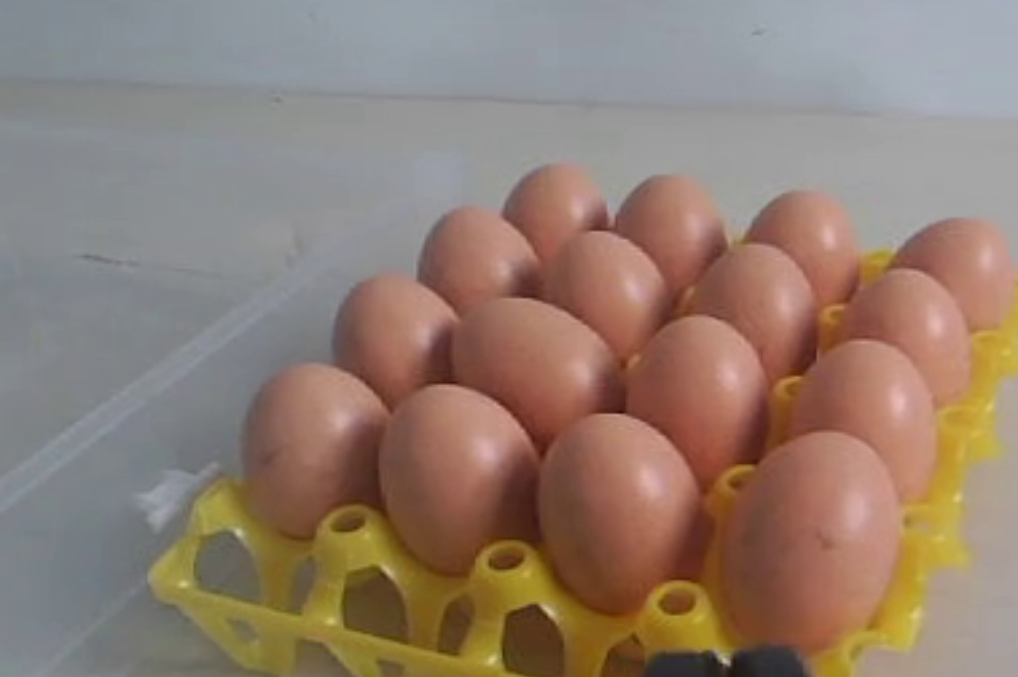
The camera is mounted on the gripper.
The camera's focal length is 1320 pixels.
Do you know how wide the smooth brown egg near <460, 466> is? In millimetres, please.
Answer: 42
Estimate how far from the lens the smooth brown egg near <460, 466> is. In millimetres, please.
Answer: 343
